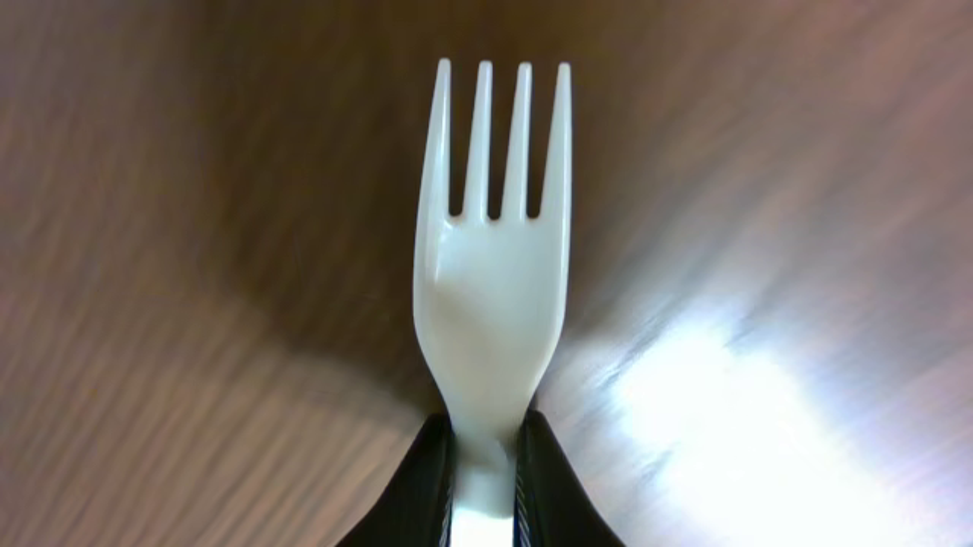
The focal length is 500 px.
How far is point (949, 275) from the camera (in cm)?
8.0
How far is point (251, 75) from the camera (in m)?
0.08
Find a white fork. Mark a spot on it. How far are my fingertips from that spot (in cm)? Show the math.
Where the fingertips would meet: pixel (480, 452), depth ~ 9.5 cm
White fork: pixel (491, 263), depth ~ 8.4 cm
Ahead = object depth - fingertip depth = 8.4 - 9.5 = -1.1 cm
Right of the fingertips ~ 0.2 cm
Down from the fingertips ~ -3.6 cm
Total distance = sqrt(ahead**2 + right**2 + down**2) = sqrt((-1.1)**2 + 0.2**2 + (-3.6)**2) = 3.8 cm
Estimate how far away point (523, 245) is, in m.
0.08
